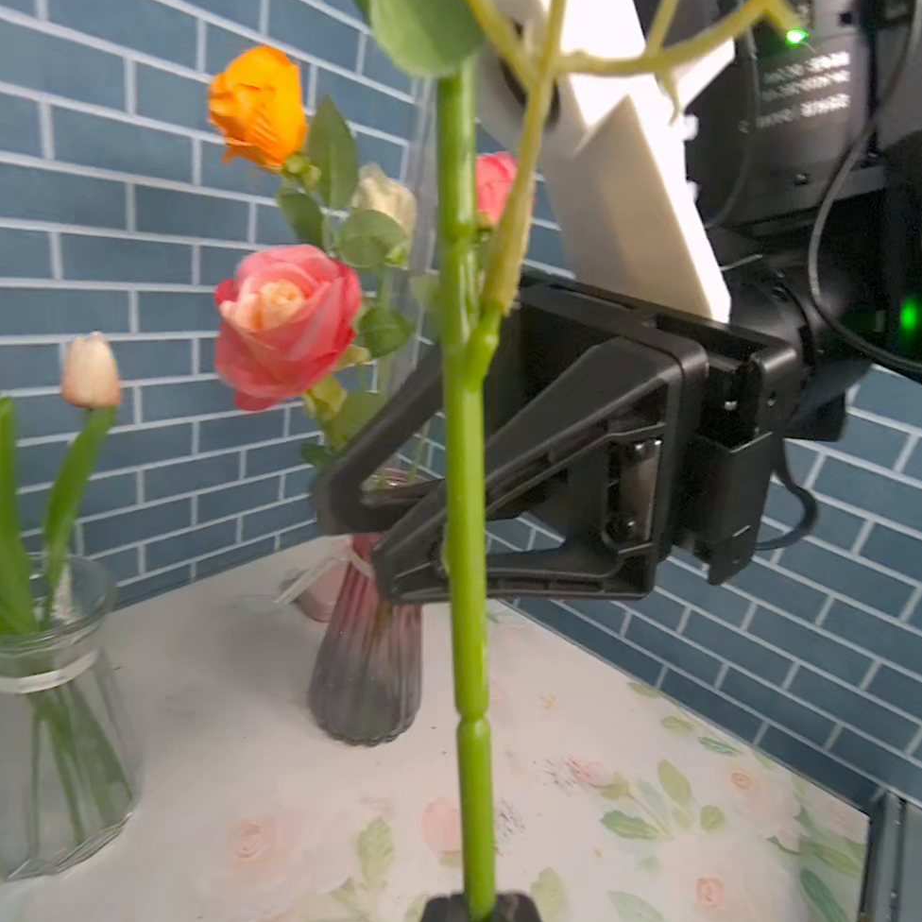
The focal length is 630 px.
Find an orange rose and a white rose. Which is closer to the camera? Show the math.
Orange rose: pixel (255, 94), depth ≈ 40.2 cm
White rose: pixel (734, 906), depth ≈ 51.9 cm
Depths: 40.2 < 51.9
Answer: orange rose
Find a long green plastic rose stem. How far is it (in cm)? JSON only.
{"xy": [482, 862], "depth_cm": 8.8}
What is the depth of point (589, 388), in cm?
14.9
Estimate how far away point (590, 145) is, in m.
0.146
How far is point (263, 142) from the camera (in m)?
0.416
